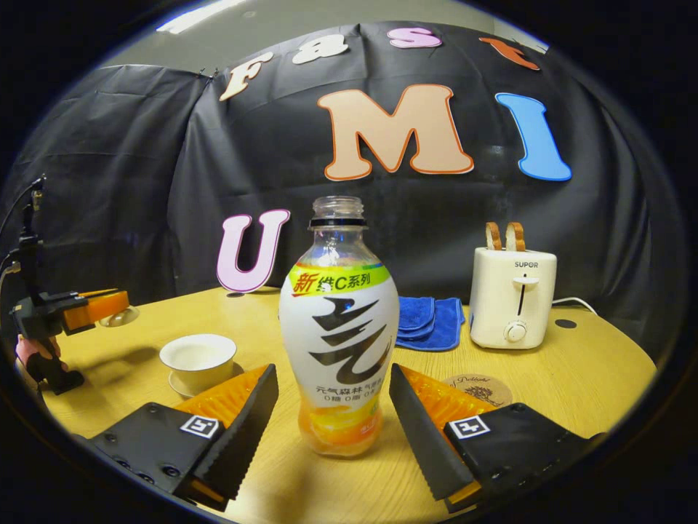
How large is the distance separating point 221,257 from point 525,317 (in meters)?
0.908

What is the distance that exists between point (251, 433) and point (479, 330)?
34.2 cm

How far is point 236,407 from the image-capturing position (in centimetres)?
8.1

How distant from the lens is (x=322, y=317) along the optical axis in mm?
92

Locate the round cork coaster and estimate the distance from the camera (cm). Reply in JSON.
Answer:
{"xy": [479, 388], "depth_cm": 20.3}

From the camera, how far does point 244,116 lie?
2.296 feet

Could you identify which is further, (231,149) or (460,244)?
(231,149)

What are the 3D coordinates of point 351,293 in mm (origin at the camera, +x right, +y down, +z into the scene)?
(1, 14, 93)

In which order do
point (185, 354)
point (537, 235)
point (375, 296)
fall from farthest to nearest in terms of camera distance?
point (537, 235), point (185, 354), point (375, 296)

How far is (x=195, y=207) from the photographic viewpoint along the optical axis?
2.613 feet

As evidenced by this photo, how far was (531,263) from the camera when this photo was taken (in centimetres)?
25.2

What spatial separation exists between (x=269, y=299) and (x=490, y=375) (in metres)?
0.568

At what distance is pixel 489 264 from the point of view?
29.6 cm

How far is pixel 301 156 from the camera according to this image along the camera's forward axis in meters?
0.655

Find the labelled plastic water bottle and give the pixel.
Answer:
[339,334]

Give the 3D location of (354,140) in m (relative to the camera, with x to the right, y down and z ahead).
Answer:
(0.019, -0.389, 0.578)

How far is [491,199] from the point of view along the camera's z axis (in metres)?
0.500

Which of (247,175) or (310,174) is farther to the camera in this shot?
(247,175)

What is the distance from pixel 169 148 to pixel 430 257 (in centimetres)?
117.3
